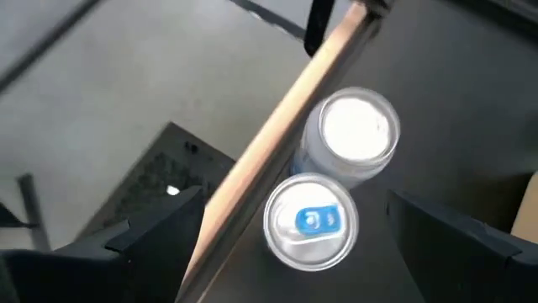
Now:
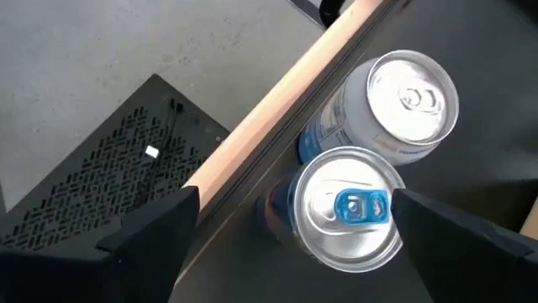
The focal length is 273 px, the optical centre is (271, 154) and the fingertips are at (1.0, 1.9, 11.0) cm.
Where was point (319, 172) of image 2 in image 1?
[284, 196]
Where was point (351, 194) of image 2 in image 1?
[308, 211]
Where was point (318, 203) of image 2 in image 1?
[283, 221]
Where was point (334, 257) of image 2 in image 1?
[302, 261]
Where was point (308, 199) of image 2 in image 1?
[276, 218]
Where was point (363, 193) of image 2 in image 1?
[317, 209]
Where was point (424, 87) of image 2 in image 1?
[370, 114]
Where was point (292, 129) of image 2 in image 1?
[280, 159]
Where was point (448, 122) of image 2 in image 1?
[393, 140]
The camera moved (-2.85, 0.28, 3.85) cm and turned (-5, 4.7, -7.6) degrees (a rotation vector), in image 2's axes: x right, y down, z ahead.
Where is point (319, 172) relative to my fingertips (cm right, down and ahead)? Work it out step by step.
In image 1: (284, 196)
Lens distortion: small
With the camera's turn undone = (284, 196) rotated by (5, -4.7, 7.6) degrees = (258, 172)
Shift in x = 258 - 319 = -61 px
Pixels from centre = 258 - 271 = -13 px
Depth = (focal length · move right - pixels from centre · move ahead) / shift = (273 · (-2.85) - (-13) · 3.85) / (-61) = (-778.05 - (-50.05)) / (-61) = -728 / (-61) = 11.9 cm
Right of the camera = (x - centre x) · depth / focal length = (319 - 271) · 11.9 / 273 = 2.1 cm
Down from the camera = (y - centre y) · depth / focal length = (172 - 154) · 11.9 / 273 = 0.8 cm
Offset = (right, down, depth) - fingertips = (2.1, 0.8, 11.9) - (1.0, 1.9, 11.0) = (1.1, -1.1, 0.9) cm
Would closing now pinch that exact spot? maybe
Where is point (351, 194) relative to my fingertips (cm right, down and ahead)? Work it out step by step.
In image 1: (308, 211)
Lens distortion: small
With the camera's turn undone = (308, 211) rotated by (5, -4.7, 7.6) degrees = (279, 189)
Shift in x = 279 - 351 = -72 px
Pixels from centre = 279 - 271 = 8 px
Depth = (focal length · move right - pixels from centre · move ahead) / shift = (273 · (-2.85) - 8 · 3.85) / (-72) = (-778.05 - 30.8) / (-72) = -808.85 / (-72) = 11.2 cm
Right of the camera = (x - centre x) · depth / focal length = (351 - 271) · 11.2 / 273 = 3.3 cm
Down from the camera = (y - centre y) · depth / focal length = (194 - 154) · 11.2 / 273 = 1.6 cm
Offset = (right, down, depth) - fingertips = (3.3, 1.6, 11.2) - (1.0, 1.9, 11.0) = (2.3, -0.3, 0.2) cm
Would closing now pinch that exact spot? maybe
